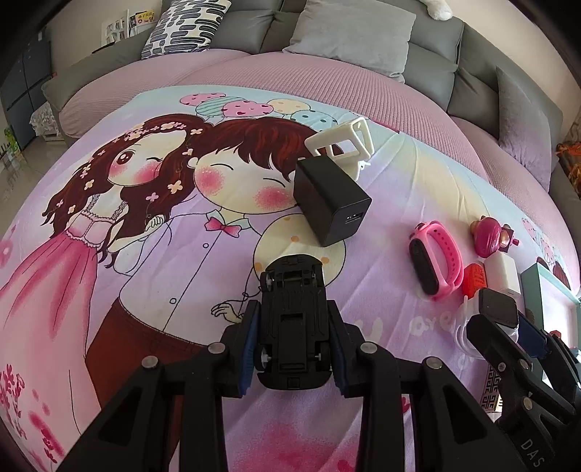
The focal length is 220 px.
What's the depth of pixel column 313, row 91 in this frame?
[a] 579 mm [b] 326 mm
[b]
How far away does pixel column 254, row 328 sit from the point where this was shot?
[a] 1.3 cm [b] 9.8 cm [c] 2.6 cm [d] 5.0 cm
[b]
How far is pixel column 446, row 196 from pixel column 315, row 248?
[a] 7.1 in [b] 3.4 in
[a]
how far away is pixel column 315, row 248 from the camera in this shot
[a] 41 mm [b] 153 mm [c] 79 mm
[b]
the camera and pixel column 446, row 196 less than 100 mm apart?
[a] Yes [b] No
[b]
